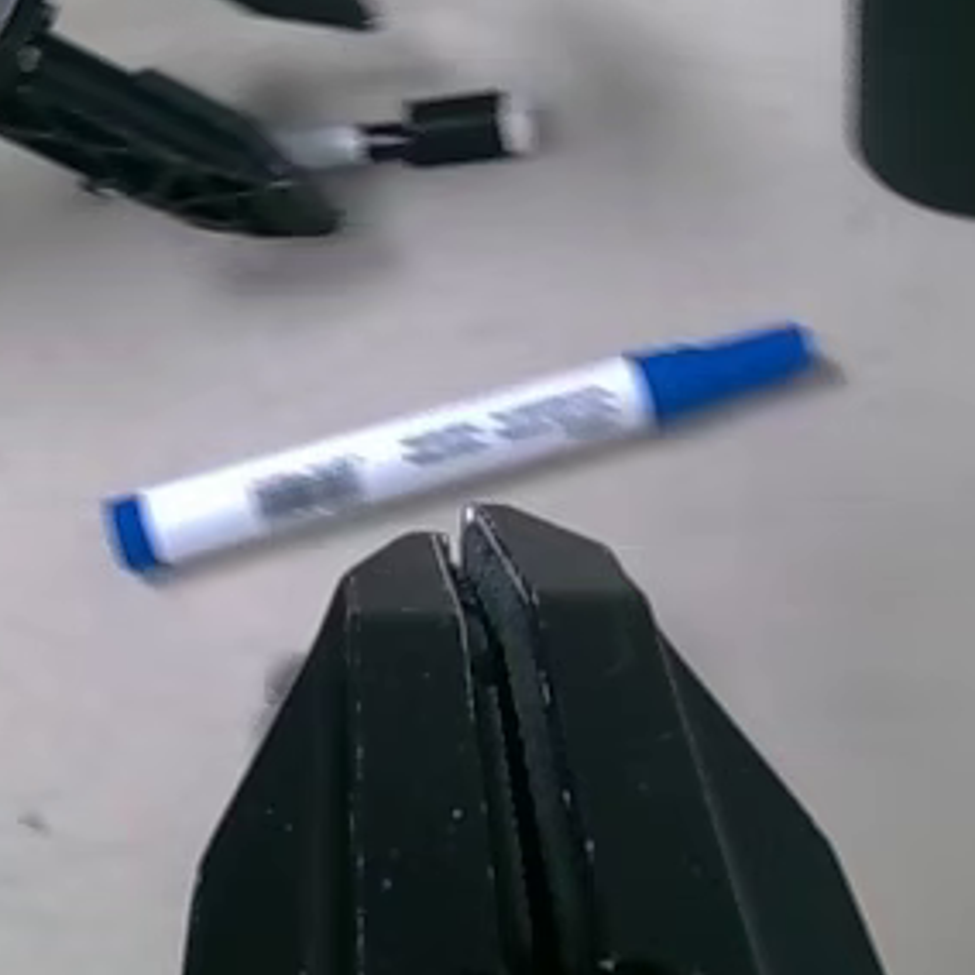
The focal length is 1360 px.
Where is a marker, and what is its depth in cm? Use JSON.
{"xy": [640, 393], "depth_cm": 23.1}
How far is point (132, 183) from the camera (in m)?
0.28
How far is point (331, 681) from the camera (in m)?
0.07
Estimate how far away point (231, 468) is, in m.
0.25
